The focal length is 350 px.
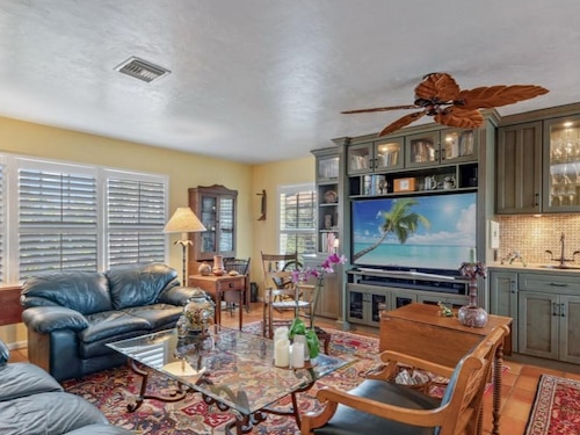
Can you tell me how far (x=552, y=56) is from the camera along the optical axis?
2.64 m

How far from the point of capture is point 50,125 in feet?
13.8

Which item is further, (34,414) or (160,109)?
(160,109)

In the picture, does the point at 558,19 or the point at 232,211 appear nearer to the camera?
the point at 558,19

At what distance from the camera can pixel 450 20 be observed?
220 cm

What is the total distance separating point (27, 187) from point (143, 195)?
4.68 ft

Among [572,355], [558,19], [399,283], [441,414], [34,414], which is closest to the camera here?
[441,414]

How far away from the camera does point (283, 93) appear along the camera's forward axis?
130 inches

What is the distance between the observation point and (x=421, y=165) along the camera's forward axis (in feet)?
14.1

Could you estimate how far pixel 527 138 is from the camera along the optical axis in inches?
155

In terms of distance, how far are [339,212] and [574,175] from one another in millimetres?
2559

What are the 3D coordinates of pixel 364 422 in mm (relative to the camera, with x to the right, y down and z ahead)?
(323, 890, 1489)

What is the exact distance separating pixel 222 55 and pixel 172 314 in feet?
8.03

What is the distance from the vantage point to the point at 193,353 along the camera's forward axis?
8.05 ft

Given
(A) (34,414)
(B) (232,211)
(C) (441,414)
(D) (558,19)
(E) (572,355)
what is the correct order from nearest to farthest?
(C) (441,414)
(A) (34,414)
(D) (558,19)
(E) (572,355)
(B) (232,211)

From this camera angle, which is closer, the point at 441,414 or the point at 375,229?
the point at 441,414

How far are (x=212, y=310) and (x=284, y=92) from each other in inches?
80.0

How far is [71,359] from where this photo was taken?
9.58 feet

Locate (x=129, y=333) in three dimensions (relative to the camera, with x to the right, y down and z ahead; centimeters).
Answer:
(-150, 109, 320)

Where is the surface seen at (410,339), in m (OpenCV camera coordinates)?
(0.85, 0.87, 2.50)

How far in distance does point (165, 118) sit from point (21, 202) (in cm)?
194

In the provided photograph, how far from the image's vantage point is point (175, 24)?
223 cm

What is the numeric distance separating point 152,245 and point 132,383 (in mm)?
2602
